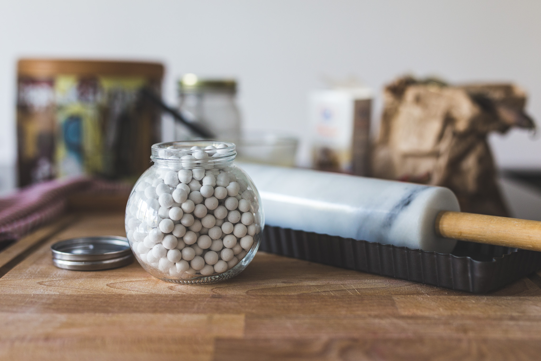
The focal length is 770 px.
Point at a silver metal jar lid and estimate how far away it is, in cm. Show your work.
Location: (92, 252)
Edges: (53, 255), (131, 251)
Apparent size = sqrt((131 - 53)**2 + (255 - 251)**2) = 78 px
Physical size ~ 6.4 cm
Depth = focal length * physical size / apparent size = 770 * 6.4 / 78 = 63.2 cm
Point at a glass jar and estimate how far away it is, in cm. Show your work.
Location: (194, 213)
Edges: (194, 141), (194, 282)
Apparent size = 282 - 141 = 141 px
Physical size ~ 10.4 cm
Depth = focal length * physical size / apparent size = 770 * 10.4 / 141 = 56.8 cm
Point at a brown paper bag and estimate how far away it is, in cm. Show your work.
Location: (447, 136)
Edges: (380, 130), (533, 128)
Apparent size = sqrt((533 - 380)**2 + (130 - 128)**2) = 153 px
Physical size ~ 16.5 cm
Depth = focal length * physical size / apparent size = 770 * 16.5 / 153 = 83.0 cm
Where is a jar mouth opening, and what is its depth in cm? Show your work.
Location: (194, 150)
Edges: (151, 151), (234, 149)
Apparent size = sqrt((234 - 151)**2 + (151 - 149)**2) = 83 px
Physical size ~ 6.3 cm
Depth = focal length * physical size / apparent size = 770 * 6.3 / 83 = 58.4 cm
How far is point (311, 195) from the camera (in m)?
0.65
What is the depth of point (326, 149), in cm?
89.3
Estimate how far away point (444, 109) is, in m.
0.82
